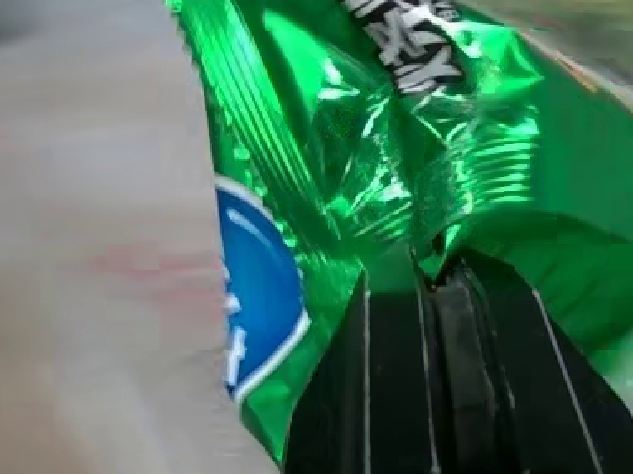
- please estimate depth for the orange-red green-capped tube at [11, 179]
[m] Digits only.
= orange-red green-capped tube not visible
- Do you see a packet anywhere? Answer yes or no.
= yes
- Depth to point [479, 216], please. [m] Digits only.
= 0.090
